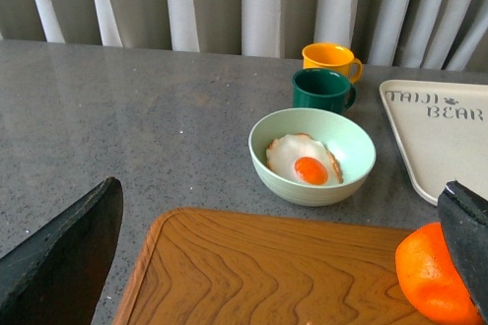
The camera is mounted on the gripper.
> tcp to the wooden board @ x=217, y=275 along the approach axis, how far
13.6 cm.
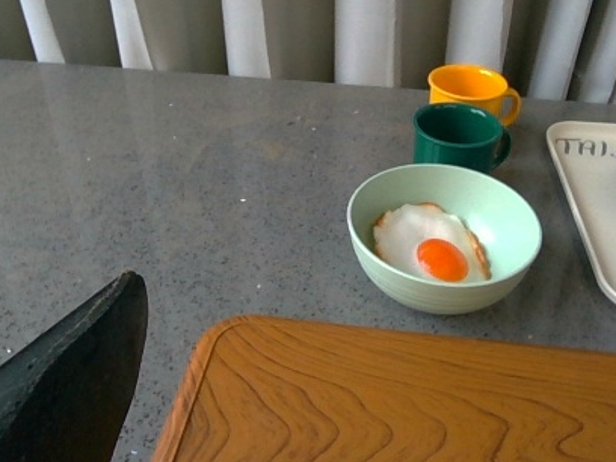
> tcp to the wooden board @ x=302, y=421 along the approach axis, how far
13.5 cm.
